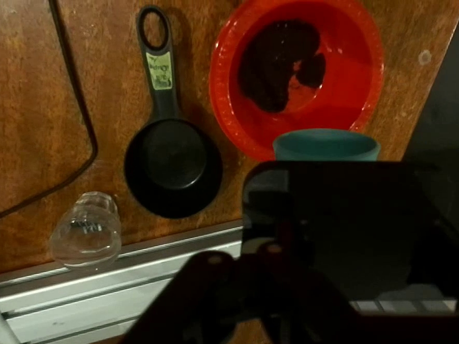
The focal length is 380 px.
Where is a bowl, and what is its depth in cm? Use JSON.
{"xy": [334, 105], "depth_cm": 35.4}
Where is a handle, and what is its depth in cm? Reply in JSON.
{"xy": [156, 55], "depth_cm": 27.6}
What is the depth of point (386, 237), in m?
0.15
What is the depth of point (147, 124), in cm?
29.4
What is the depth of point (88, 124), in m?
0.32
